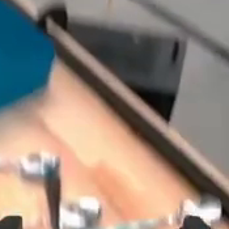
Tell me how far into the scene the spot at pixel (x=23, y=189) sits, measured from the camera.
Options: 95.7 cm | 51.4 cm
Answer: 51.4 cm
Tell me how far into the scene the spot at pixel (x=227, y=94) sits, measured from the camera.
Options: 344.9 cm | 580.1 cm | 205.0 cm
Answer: 205.0 cm
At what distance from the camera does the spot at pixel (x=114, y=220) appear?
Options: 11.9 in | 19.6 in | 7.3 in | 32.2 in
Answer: 19.6 in
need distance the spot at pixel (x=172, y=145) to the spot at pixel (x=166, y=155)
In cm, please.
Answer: 1.4 cm
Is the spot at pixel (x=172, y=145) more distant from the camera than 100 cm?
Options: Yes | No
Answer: No
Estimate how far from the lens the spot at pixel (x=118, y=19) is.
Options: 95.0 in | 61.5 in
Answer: 95.0 in
